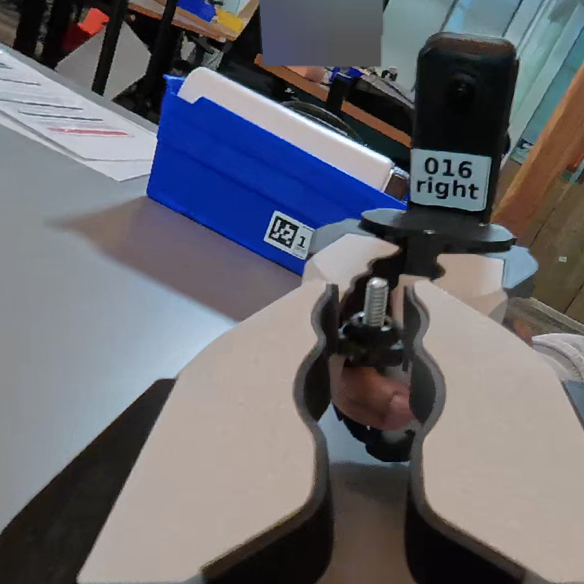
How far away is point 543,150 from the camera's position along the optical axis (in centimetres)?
267.3

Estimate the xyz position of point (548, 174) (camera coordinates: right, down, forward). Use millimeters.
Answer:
(1348, -605, 2708)

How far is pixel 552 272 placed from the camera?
14.250 ft

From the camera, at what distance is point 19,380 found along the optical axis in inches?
10.13

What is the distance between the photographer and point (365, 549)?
23.8cm

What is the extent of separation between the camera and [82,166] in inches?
20.54

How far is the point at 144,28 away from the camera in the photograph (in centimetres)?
359.1

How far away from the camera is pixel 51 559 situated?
70mm

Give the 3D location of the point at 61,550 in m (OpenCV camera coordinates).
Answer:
(-0.027, 0.032, 0.071)

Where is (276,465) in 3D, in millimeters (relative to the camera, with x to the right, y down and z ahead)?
(-1, 25, 78)

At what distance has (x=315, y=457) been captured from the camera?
7.8cm

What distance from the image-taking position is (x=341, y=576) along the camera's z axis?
221 mm

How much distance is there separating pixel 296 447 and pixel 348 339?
2.97 inches
